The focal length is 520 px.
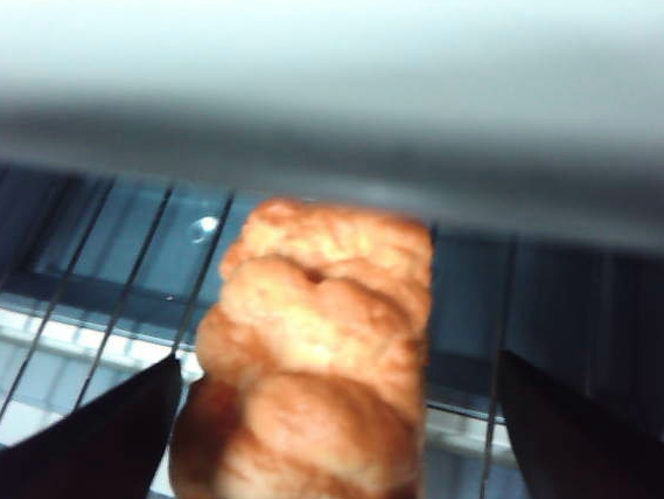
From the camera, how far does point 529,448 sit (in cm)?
10.5

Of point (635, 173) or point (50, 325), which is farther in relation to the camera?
point (50, 325)

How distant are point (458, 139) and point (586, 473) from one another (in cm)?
6.0

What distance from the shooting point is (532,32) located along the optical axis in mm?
78

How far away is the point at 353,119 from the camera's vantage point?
0.313ft

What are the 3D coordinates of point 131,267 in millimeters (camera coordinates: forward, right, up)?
(244, -92, -8)

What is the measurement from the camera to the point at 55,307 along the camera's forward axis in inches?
8.58

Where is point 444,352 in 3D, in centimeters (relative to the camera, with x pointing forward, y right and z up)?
(20.5, 4.4, -4.0)

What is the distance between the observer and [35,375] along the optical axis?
0.218 metres

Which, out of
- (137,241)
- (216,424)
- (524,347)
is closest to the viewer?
(216,424)

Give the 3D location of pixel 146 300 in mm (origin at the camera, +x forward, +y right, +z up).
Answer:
(232, -81, -22)

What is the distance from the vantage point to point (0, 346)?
0.737 ft

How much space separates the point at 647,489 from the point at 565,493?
0.024m

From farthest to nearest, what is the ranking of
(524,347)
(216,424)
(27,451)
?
1. (524,347)
2. (216,424)
3. (27,451)

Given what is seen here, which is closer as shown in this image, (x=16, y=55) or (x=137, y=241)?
(x=16, y=55)

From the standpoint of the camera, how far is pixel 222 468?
0.320 feet

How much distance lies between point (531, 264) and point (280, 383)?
0.150m

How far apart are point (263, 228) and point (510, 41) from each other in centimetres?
6.5

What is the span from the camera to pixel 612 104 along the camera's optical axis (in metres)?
0.084

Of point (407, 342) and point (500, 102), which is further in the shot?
point (407, 342)

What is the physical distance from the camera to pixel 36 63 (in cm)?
9.9

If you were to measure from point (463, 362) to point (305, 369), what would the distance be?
11.0 cm

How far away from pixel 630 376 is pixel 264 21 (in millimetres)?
179
